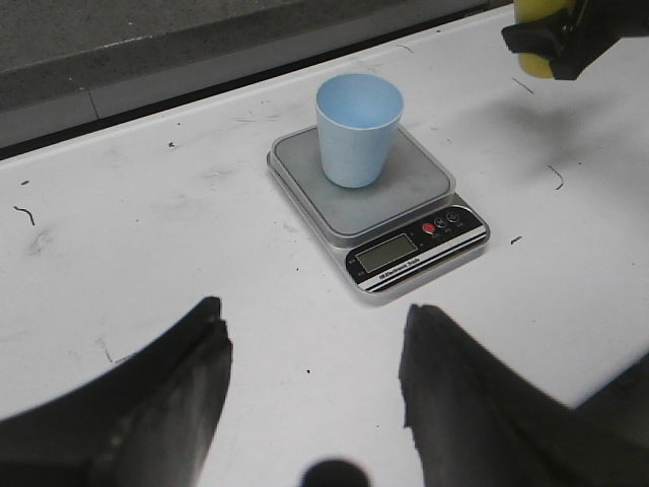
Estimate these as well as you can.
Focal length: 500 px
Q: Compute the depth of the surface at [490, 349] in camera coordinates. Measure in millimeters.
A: The surface at [490, 349] appears at a camera distance of 409 mm.
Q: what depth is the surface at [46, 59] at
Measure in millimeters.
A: The camera is separated from the surface at [46, 59] by 479 mm.
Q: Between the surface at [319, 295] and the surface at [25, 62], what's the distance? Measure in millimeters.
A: Between the surface at [319, 295] and the surface at [25, 62], the distance is 354 mm.
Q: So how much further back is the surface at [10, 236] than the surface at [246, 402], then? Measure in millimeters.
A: Depth-wise, the surface at [10, 236] exceeds the surface at [246, 402] by 89 mm.
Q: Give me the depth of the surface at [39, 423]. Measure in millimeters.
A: The picture puts the surface at [39, 423] at a depth of 67 mm.
